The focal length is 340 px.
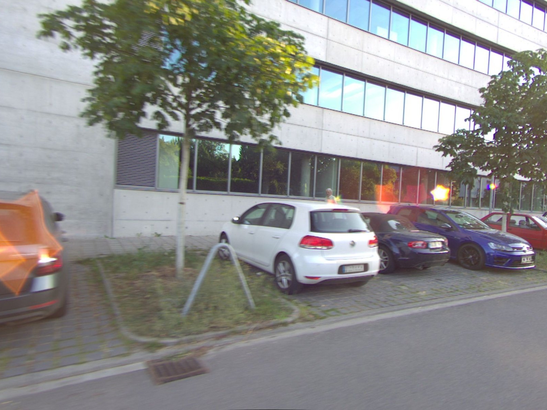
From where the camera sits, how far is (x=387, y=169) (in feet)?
152

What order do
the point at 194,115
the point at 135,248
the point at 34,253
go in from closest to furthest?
1. the point at 34,253
2. the point at 194,115
3. the point at 135,248

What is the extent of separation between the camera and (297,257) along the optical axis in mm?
5181

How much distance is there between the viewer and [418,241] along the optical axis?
7175 mm

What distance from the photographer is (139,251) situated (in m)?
7.09

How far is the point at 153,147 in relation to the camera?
10646mm

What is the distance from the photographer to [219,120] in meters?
5.64

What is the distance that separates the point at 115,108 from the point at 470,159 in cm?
1030

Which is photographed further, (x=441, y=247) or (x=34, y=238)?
(x=441, y=247)

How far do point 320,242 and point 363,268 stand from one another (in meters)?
0.89

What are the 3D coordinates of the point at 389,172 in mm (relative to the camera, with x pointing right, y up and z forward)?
(16158, 4322, 46856)

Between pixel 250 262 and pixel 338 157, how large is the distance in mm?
8984

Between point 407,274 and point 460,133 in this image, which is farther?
point 460,133

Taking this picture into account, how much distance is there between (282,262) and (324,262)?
2.38 feet

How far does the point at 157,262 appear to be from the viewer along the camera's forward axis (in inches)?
261

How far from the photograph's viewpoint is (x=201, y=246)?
865cm

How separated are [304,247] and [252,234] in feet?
4.96

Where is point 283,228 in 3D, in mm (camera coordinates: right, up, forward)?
(160, -387, 5669)

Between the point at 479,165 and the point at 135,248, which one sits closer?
the point at 135,248

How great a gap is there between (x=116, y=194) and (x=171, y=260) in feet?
13.7

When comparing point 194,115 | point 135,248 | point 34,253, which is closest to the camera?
point 34,253

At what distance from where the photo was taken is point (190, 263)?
673 centimetres

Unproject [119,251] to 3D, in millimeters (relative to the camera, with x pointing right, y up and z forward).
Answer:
(-3327, -978, 7244)
